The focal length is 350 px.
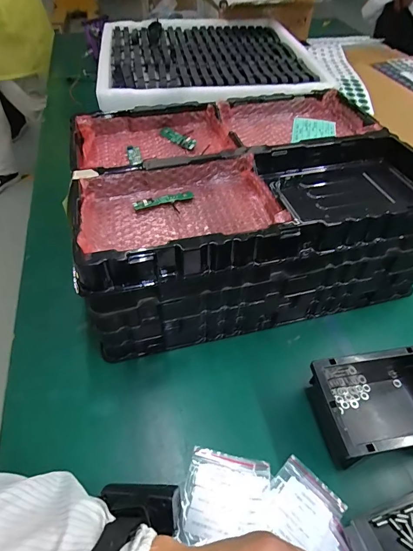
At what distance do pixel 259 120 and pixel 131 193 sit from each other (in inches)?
11.32

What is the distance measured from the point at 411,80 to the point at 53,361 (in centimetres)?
105.5

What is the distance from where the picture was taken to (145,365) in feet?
1.512

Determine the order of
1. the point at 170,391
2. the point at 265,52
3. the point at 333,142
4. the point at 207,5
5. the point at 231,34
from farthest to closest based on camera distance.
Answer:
the point at 207,5 → the point at 231,34 → the point at 265,52 → the point at 333,142 → the point at 170,391

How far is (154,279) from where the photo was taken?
0.356 metres

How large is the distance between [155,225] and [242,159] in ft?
0.509

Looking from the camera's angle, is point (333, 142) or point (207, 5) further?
point (207, 5)

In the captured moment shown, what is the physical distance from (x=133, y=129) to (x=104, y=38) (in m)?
0.452

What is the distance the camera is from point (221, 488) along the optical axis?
36.1 centimetres

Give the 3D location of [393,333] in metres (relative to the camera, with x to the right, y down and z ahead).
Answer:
(0.278, 0.086, 0.515)

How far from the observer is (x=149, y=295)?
37.6cm

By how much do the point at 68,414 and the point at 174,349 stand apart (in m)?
0.149

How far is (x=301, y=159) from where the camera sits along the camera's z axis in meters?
0.501

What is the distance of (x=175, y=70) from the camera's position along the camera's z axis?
715 millimetres

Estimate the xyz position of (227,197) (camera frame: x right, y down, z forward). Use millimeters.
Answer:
(27, -102, 451)

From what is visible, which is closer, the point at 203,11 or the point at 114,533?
the point at 114,533

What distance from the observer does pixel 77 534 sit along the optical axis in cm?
26.7

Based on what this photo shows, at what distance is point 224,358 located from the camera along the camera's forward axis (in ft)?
1.536

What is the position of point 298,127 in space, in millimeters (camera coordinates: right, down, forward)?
(155, -251, 585)

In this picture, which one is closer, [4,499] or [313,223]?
[4,499]

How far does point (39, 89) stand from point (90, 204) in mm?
1862

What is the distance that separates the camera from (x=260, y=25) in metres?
0.894

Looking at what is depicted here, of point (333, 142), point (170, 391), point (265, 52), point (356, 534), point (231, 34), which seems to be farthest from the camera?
point (231, 34)
